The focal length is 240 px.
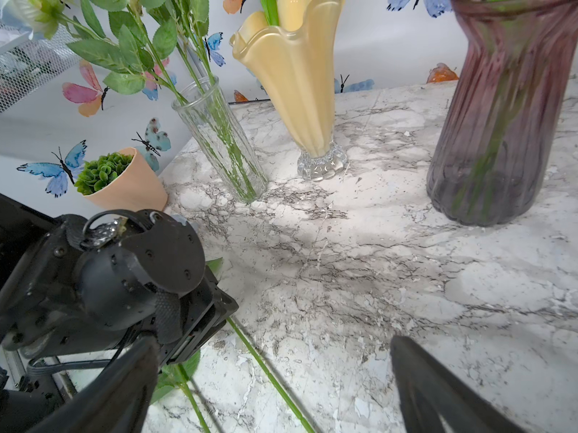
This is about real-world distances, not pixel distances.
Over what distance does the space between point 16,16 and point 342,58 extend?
0.54 meters

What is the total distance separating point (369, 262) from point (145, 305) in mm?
263

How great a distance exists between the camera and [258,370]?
0.925ft

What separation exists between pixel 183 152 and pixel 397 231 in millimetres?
599

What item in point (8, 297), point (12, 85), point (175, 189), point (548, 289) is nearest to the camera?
point (8, 297)

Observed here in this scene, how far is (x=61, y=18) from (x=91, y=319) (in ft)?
1.24

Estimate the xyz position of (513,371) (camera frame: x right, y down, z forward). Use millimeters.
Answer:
(190, 123, 224)

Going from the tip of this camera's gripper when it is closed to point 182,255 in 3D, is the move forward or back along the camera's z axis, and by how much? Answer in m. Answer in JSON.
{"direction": "forward", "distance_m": 0.049}

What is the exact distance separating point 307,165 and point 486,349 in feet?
1.03

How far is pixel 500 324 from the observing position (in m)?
0.24

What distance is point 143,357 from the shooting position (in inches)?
3.34

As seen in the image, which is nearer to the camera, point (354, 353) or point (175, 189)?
point (354, 353)

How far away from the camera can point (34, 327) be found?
0.374 ft

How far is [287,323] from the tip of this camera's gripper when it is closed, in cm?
22.1

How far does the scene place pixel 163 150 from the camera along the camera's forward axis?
70.8 cm

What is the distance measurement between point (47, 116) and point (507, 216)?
2.693ft

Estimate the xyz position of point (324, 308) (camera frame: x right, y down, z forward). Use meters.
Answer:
(0.042, 0.105, 0.301)

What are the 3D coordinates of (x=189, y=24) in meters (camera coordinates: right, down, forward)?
(-0.129, -0.230, 0.299)

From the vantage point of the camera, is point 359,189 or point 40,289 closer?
point 40,289

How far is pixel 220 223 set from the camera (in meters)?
0.45

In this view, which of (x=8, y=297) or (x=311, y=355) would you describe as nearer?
(x=8, y=297)

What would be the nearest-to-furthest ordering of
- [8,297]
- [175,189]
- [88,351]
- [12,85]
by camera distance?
[8,297] → [88,351] → [12,85] → [175,189]

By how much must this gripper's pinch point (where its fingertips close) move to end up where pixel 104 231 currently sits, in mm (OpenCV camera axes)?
(-96, -42, 31)

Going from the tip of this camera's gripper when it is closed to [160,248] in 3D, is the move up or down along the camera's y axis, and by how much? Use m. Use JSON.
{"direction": "up", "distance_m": 0.033}

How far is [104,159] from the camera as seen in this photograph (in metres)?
0.48

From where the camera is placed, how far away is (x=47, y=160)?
0.50 meters

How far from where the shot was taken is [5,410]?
27.3cm
